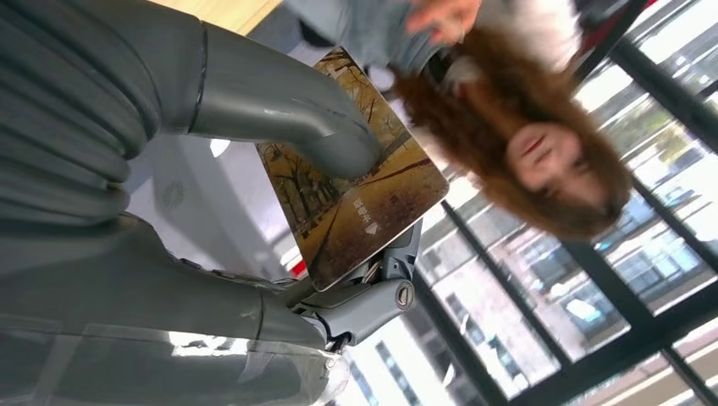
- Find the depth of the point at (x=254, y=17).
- 58 cm.
